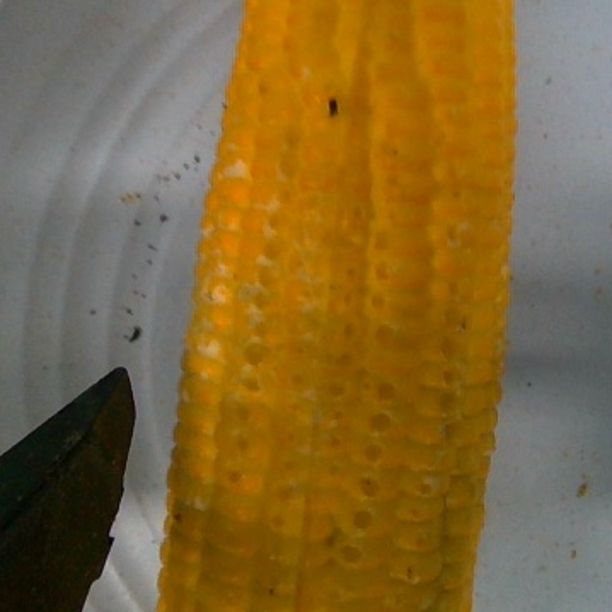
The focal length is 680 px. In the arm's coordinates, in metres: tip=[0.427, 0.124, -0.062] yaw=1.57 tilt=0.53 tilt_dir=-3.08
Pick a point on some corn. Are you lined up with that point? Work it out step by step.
Corn: at (341, 365)
Spot straight below the gripper: (398, 385)
Offset right in the image ≈ -0.008 m
Offset up in the image ≈ 0.006 m
Image right, in the arm's axes = (cos(yaw), sin(yaw)) = (cos(1.57), sin(1.57)) = (0.001, 1.000)
Image up, in the arm's axes = (-sin(yaw), cos(yaw)) = (-1.000, 0.001)
Move = offset right * image right + offset up * image up = -0.008 * (0.001, 1.000) + 0.006 * (-1.000, 0.001) = (-0.006, -0.008) m
Goal = tip + move = (0.427, 0.124) + (-0.006, -0.008) = (0.421, 0.116) m
Distance to move = sqrt((-0.006)^2 + (-0.008)^2) = 0.010 m
Lined up (within 0.02 m)? 0.010 < 0.02, so yes
